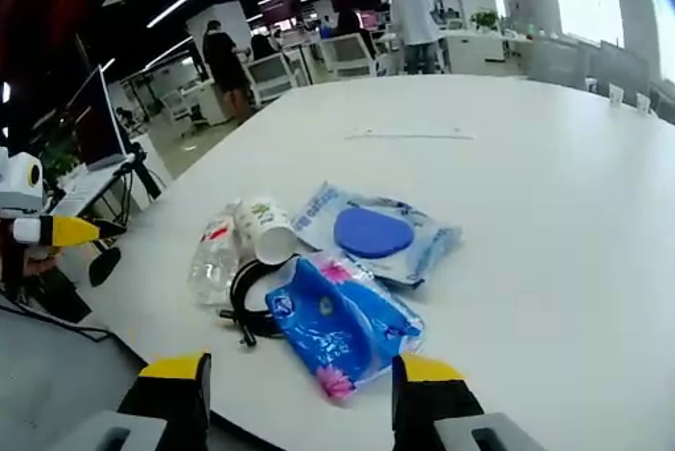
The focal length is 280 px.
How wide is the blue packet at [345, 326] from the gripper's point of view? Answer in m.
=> That'd be about 0.103m.
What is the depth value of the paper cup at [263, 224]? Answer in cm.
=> About 31.5cm.
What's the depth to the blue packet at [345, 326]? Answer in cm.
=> The camera is 23.8cm from the blue packet at [345, 326].
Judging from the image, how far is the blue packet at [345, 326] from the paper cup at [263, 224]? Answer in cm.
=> The distance is about 14.6cm.
